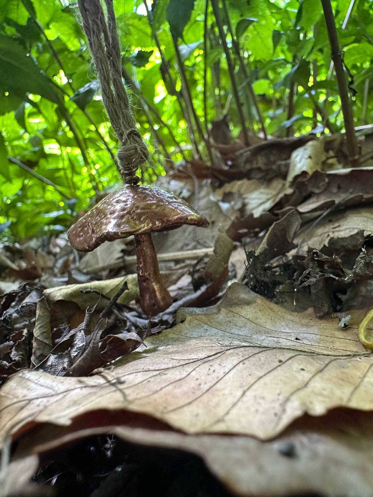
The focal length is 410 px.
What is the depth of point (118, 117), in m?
0.13
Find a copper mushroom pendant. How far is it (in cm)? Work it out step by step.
Pixel: (139, 224)
Endpoints: (113, 193), (171, 303)
Span in the image = sqrt((171 - 113)**2 + (303 - 193)**2) = 124 px
Real span ~ 3.8 cm
Depth = focal length * real span / span in the image = 410 * 3.8 / 124 = 12.6 cm
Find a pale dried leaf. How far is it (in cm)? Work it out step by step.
Pixel: (93, 296)
Endpoints: (46, 297), (138, 287)
Span in the image = sqrt((138 - 46)**2 + (297 - 287)**2) = 93 px
Real span ~ 3.2 cm
Depth = focal length * real span / span in the image = 410 * 3.2 / 93 = 14.1 cm
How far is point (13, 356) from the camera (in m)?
0.12
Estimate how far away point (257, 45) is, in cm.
21.6
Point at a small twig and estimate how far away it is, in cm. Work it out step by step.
Pixel: (39, 176)
Endpoints: (8, 155), (70, 198)
Span in the image = sqrt((70 - 8)**2 + (198 - 155)**2) = 75 px
Real span ~ 4.5 cm
Depth = focal length * real span / span in the image = 410 * 4.5 / 75 = 24.6 cm
